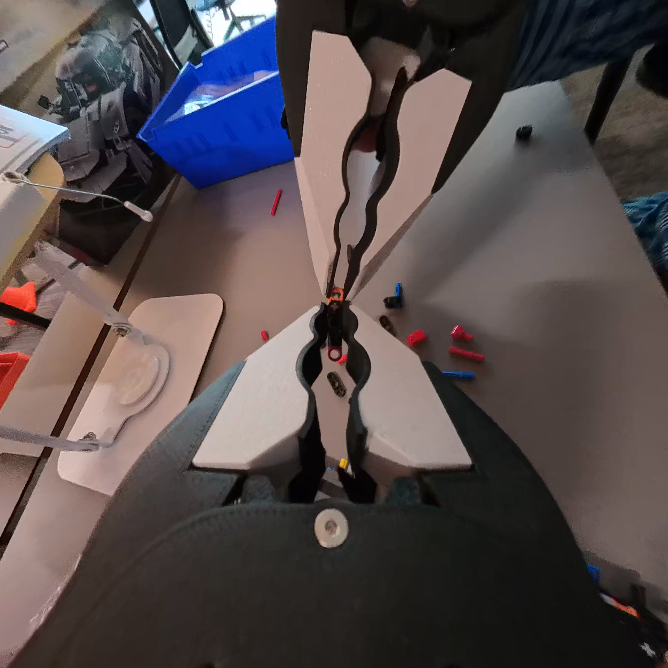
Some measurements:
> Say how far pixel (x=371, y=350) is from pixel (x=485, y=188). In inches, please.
10.2 inches
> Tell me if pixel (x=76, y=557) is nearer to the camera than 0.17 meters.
no
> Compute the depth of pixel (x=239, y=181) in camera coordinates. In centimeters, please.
45.1 centimeters
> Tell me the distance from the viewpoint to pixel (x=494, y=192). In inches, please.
10.3 inches
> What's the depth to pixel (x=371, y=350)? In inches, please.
3.9 inches
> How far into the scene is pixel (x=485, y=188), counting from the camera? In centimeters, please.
26.9 centimeters
